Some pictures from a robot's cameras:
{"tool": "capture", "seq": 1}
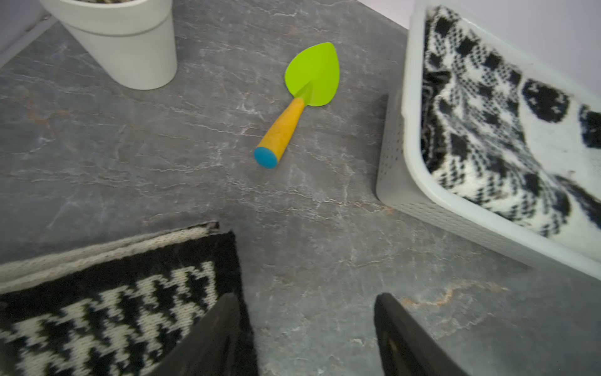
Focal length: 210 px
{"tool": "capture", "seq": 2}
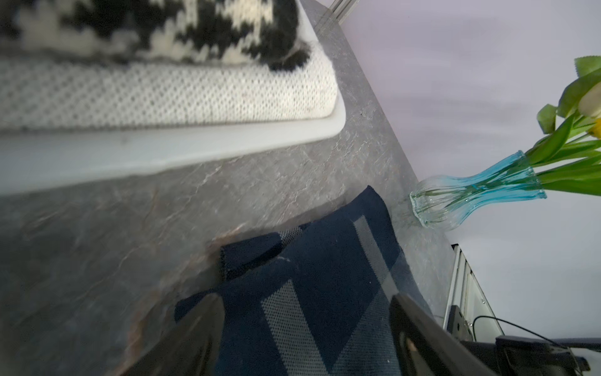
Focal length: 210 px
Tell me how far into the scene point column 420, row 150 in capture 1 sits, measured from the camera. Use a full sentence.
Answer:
The photo places point column 420, row 150 in capture 1 at a depth of 0.173 m.
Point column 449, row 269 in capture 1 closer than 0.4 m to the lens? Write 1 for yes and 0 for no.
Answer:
1
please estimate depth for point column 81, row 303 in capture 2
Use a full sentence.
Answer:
Point column 81, row 303 in capture 2 appears at a camera distance of 0.116 m.
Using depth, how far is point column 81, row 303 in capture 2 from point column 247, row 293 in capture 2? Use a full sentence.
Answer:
The estimated distance from point column 247, row 293 in capture 2 to point column 81, row 303 in capture 2 is 0.095 m.
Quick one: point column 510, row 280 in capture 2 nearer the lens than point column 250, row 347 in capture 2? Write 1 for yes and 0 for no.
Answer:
0
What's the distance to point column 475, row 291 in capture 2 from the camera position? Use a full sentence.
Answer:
The distance from the camera to point column 475, row 291 in capture 2 comes out to 0.544 m.
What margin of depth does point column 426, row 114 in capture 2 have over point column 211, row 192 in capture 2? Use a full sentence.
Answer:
Relative to point column 211, row 192 in capture 2, point column 426, row 114 in capture 2 is further back by 0.369 m.
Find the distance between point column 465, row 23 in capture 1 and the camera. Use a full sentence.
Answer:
Point column 465, row 23 in capture 1 lies at roughly 0.240 m from the camera.
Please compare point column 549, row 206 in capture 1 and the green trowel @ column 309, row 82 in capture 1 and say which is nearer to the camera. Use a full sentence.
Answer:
Of point column 549, row 206 in capture 1 and the green trowel @ column 309, row 82 in capture 1, nearest the camera position is point column 549, row 206 in capture 1.
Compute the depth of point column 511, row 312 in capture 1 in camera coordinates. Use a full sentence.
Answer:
The range from the camera to point column 511, row 312 in capture 1 is 0.264 m.
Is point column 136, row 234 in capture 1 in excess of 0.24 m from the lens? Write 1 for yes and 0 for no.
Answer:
0
